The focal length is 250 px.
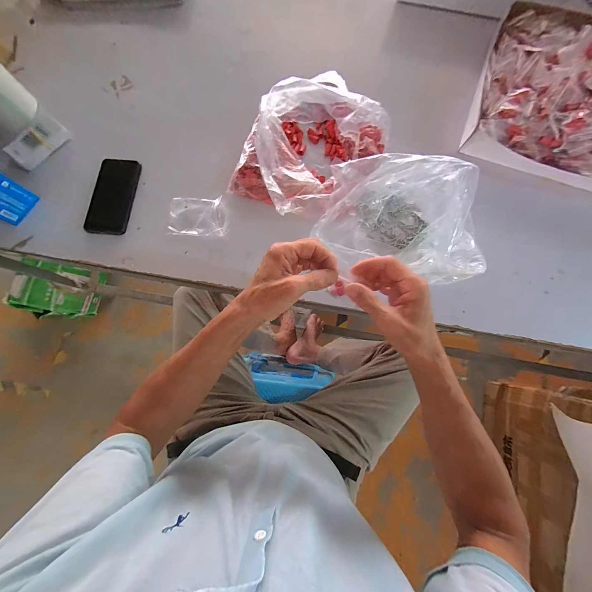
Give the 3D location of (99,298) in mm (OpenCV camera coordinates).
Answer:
(-939, 12, 1211)

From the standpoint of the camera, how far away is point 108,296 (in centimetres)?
122.3

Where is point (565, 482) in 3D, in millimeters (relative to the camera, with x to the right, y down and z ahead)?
(762, 529, 716)

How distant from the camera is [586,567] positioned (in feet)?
1.980

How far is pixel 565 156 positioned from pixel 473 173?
21.4 centimetres

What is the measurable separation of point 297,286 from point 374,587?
289 millimetres

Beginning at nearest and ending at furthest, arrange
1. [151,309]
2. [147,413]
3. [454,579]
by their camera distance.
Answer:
[454,579] < [147,413] < [151,309]

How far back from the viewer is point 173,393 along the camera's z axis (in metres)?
0.321

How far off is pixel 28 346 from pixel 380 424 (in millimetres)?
1717

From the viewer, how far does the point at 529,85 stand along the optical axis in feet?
1.540

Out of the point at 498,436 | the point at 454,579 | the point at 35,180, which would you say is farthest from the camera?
the point at 498,436

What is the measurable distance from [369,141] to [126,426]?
0.611 meters

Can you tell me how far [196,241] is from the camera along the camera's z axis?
0.474 m

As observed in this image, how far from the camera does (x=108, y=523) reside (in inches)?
8.60

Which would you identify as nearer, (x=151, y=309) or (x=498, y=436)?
(x=498, y=436)

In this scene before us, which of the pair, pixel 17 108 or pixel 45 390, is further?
pixel 45 390

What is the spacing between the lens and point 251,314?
0.292m

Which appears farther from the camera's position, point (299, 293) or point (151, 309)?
point (151, 309)

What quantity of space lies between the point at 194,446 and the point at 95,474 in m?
0.166

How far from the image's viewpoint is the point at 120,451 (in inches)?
11.19

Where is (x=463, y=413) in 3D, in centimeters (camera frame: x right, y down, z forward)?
(19.0, 13.3, 28.7)

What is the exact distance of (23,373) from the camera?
4.259 feet

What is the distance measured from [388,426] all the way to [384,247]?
374 mm
